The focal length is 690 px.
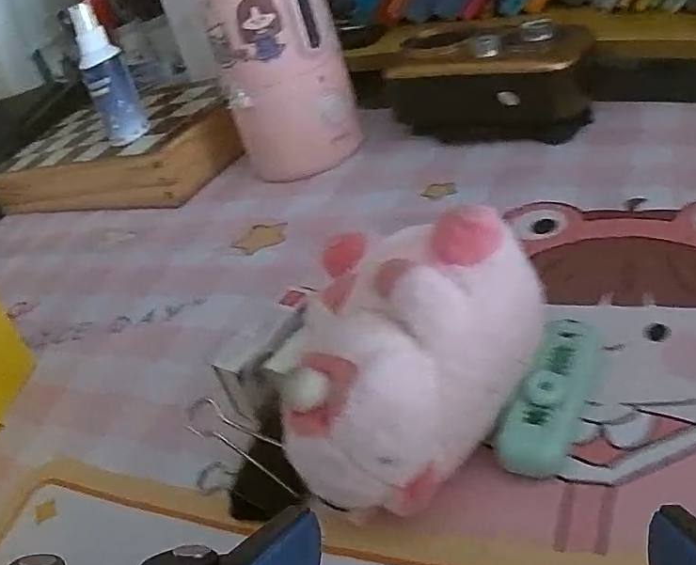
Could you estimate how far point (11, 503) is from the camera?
11.70 inches

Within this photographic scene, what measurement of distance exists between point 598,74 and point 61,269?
0.403m

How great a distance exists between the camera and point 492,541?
21.0 cm

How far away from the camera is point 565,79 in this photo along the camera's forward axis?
397 millimetres

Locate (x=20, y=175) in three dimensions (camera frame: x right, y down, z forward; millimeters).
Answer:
(-304, -102, 593)

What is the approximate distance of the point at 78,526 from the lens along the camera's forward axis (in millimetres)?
272

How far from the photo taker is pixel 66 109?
73.2 centimetres

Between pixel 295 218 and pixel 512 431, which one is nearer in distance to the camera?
pixel 512 431

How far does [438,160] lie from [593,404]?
23.2cm

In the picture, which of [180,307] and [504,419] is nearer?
[504,419]

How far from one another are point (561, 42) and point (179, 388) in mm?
308

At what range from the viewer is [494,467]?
0.234 meters

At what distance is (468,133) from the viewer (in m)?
0.456

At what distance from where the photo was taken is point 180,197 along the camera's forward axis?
50.3cm

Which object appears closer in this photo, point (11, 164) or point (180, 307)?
point (180, 307)

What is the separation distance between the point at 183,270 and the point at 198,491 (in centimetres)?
18.2

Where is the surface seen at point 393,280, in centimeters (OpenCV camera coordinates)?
(1.4, -0.1, 21.8)

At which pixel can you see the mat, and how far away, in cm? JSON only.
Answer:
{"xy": [694, 327], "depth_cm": 25.6}
